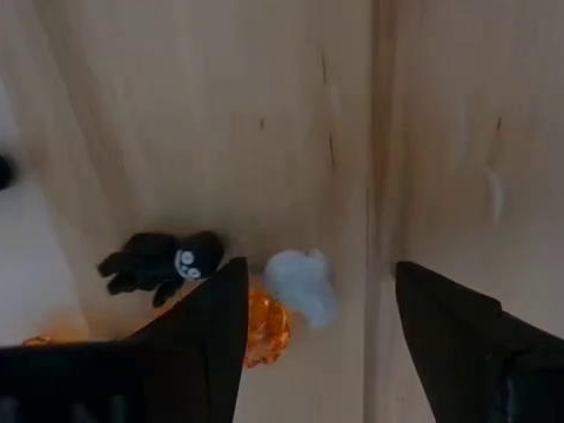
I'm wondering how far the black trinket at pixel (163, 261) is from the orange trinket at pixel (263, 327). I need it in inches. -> I get 1.3 in.
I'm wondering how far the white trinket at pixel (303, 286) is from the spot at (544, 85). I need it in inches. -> I get 3.2 in.
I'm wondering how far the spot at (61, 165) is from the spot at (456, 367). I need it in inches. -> I get 4.3 in.
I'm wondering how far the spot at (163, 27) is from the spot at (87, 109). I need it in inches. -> I get 1.2 in.
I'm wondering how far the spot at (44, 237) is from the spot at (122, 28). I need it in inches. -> I get 2.6 in.
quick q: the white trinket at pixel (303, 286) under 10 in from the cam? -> yep
